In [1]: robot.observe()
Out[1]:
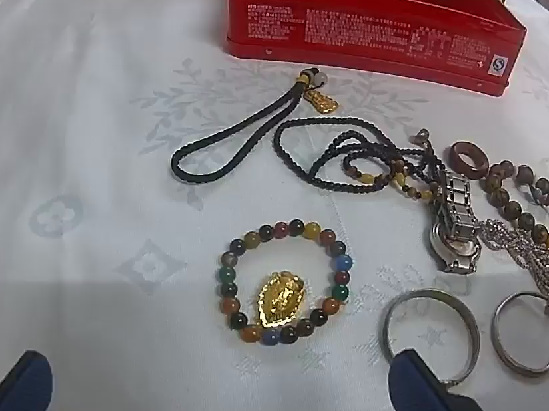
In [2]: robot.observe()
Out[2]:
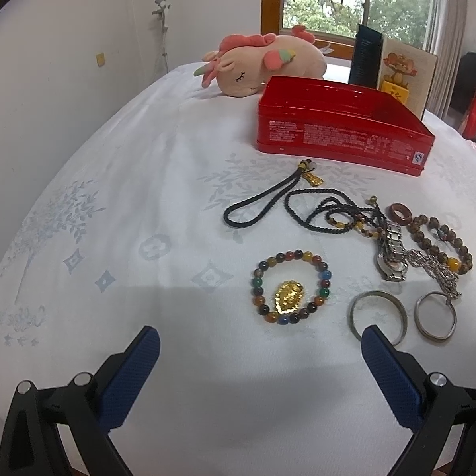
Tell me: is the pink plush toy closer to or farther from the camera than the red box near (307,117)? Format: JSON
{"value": "farther"}
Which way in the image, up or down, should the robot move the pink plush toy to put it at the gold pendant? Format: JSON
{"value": "down"}
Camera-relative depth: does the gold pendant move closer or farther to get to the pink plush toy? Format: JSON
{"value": "farther"}
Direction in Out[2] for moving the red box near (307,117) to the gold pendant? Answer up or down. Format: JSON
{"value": "down"}
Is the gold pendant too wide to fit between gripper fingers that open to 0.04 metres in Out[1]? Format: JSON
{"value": false}
